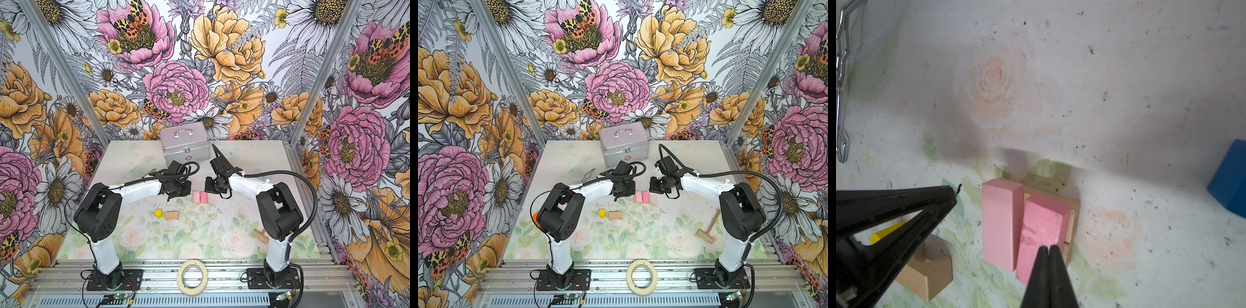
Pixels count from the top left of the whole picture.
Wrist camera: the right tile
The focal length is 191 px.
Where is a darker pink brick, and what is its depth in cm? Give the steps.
Pixel: (1040, 229)
Opposite edges: (1020, 237), (1064, 242)
Apparent size = √((1064 - 1020)² + (242 - 237)²) = 44 px
Real size ≈ 3.0 cm
Distance from the camera = focal length · real size / apparent size = 191 · 3.0 / 44 = 13.0 cm
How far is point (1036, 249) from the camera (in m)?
0.130
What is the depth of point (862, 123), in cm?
27.2
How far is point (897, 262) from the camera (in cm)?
12.5
